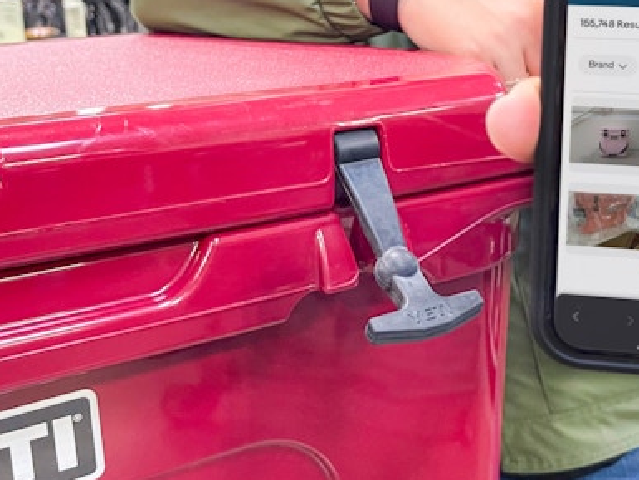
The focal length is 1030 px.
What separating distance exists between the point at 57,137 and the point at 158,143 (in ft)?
0.11

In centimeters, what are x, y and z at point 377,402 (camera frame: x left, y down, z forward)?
(-3, 7, 47)

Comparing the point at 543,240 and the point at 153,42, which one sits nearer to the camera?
the point at 543,240

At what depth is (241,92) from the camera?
423mm

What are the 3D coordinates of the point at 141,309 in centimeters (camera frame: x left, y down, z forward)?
(6, 3, 38)

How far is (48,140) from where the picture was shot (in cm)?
36

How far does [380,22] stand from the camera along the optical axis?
1.97 feet

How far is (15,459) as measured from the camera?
1.27 feet

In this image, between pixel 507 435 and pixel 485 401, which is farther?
pixel 507 435

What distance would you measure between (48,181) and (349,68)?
0.19m

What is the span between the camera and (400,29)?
0.58 m

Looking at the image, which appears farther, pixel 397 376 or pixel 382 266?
pixel 397 376

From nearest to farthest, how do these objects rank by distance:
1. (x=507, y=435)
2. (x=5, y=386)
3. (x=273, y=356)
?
(x=5, y=386) < (x=273, y=356) < (x=507, y=435)

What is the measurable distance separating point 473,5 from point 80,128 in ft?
0.80

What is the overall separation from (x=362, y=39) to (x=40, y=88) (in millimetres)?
244

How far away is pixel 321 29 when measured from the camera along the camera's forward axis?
64 centimetres

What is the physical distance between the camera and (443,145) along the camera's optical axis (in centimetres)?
44

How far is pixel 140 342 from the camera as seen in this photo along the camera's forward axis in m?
0.39

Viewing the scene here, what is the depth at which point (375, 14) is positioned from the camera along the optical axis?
1.96ft

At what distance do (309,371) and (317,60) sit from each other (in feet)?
0.59

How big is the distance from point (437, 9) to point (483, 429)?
0.73ft

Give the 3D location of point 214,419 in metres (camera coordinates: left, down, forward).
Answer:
(0.04, 0.07, 0.43)

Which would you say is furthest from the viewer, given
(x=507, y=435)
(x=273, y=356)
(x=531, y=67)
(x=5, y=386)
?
(x=507, y=435)
